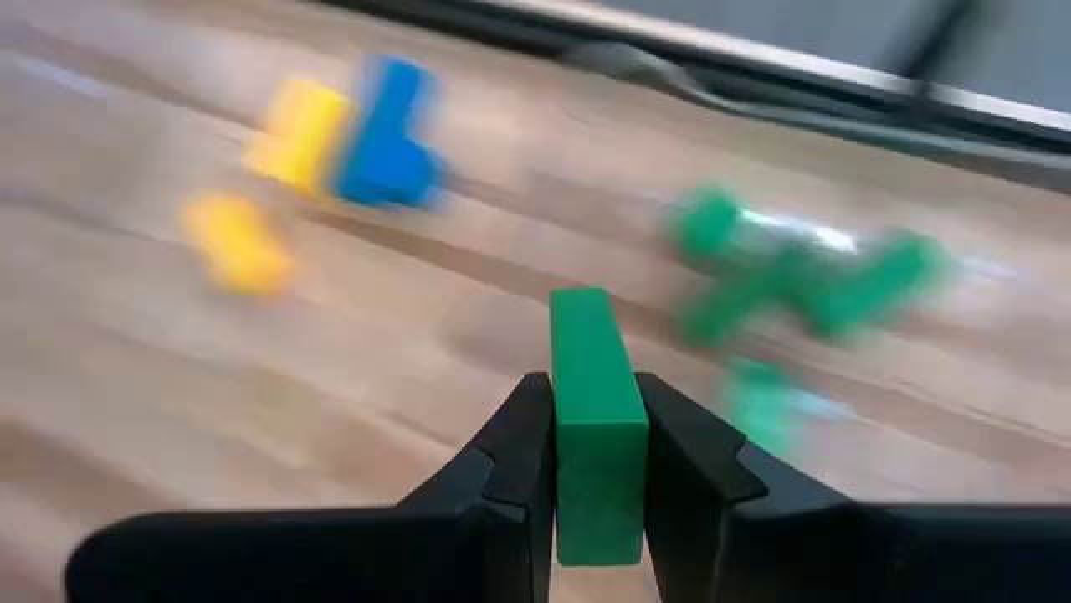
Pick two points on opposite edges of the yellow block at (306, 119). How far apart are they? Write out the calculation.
Real size: about 6.1 cm
Endpoints: (281, 180), (321, 86)
Size in the image = sqrt((321 - 281)^2 + (180 - 86)^2) = 102 px
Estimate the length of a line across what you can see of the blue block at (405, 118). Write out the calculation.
Real size: about 8.7 cm
Endpoints: (377, 203), (422, 71)
Size in the image = sqrt((422 - 377)^2 + (203 - 71)^2) = 139 px
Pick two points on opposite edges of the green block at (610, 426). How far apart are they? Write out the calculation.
Real size: about 1.4 cm
Endpoints: (557, 428), (647, 425)
Size in the image = sqrt((647 - 557)^2 + (428 - 425)^2) = 90 px
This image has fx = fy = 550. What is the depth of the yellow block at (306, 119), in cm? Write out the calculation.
Depth = focal length * real size / size in the image = 550 * 6.1 / 102 = 32.9 cm
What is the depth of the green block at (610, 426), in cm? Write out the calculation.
Depth = focal length * real size / size in the image = 550 * 1.4 / 90 = 8.6 cm
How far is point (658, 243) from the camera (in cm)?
30.0
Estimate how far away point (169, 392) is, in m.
0.33
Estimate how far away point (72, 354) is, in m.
0.34
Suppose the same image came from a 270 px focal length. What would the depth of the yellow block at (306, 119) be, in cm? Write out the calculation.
Depth = focal length * real size / size in the image = 270 * 6.1 / 102 = 16.1 cm
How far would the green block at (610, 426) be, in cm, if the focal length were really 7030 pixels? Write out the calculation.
Depth = focal length * real size / size in the image = 7030 * 1.4 / 90 = 109.4 cm
